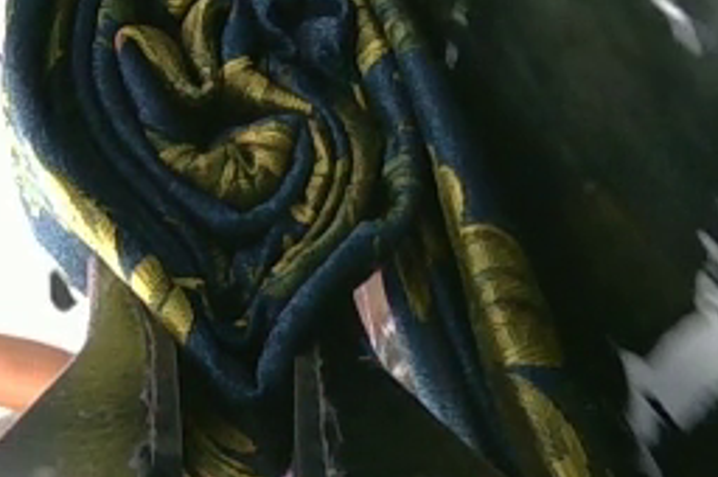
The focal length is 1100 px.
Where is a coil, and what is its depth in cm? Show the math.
Pixel: (220, 119)
Edge pixels: (113, 274), (461, 118)
Size in pixels = √((461 - 113)² + (274 - 118)²) = 381 px
True size ≈ 4.1 cm
Depth = focal length × true size / size in pixels = 1100 × 4.1 / 381 = 11.8 cm
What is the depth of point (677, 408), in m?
0.09
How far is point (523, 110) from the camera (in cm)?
10.6
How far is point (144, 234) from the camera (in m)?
0.12
